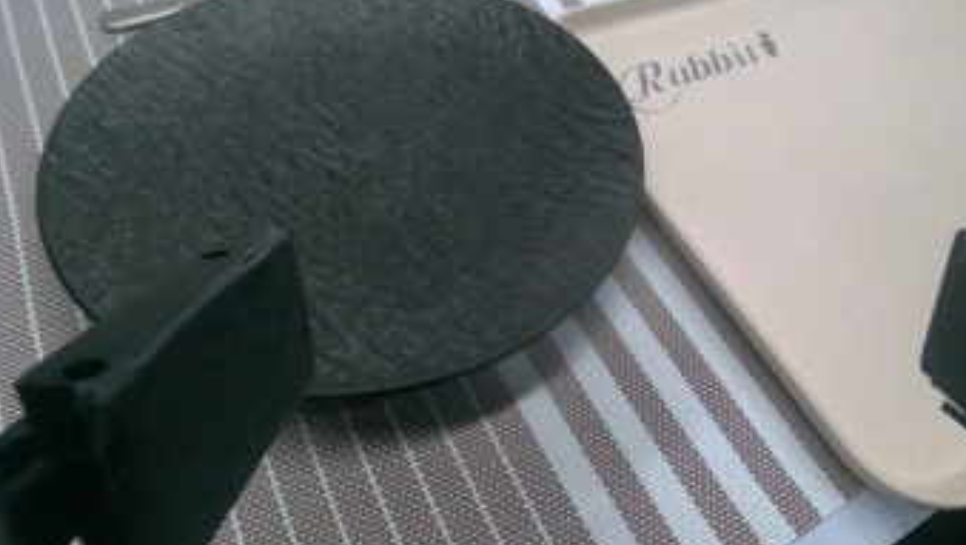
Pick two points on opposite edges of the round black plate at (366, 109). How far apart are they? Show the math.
Real size ≈ 20.6 cm
Opposite edges: (83, 82), (608, 264)
Size in pixels = √((608 − 83)² + (264 − 82)²) = 556 px
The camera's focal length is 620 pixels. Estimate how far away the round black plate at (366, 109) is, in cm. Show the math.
Distance = focal length × real size ÷ size in pixels = 620 × 20.6 ÷ 556 = 23.0 cm
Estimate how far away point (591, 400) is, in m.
0.207
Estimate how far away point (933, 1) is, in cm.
36.0
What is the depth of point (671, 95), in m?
0.292
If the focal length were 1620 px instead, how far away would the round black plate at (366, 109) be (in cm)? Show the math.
Distance = focal length × real size ÷ size in pixels = 1620 × 20.6 ÷ 556 = 60.0 cm
